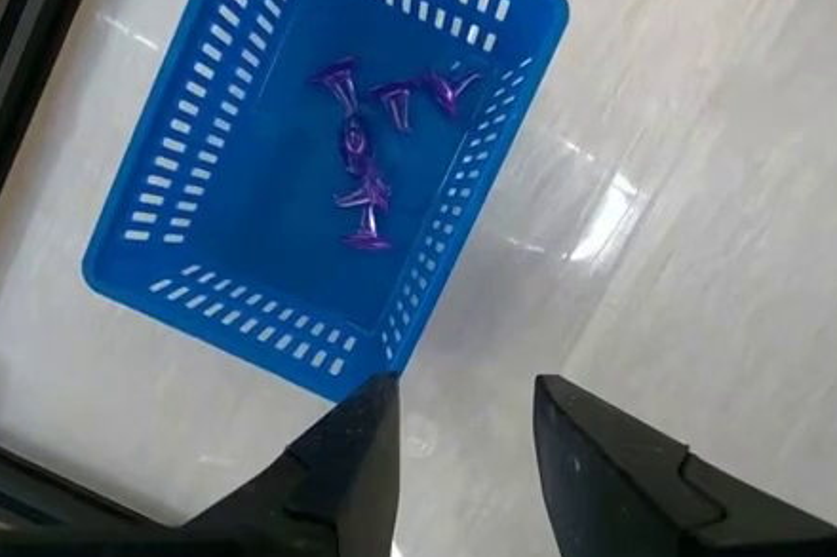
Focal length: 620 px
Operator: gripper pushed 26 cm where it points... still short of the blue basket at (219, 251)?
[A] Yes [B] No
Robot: [B] No
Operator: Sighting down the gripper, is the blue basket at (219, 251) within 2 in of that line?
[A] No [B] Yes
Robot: [A] No
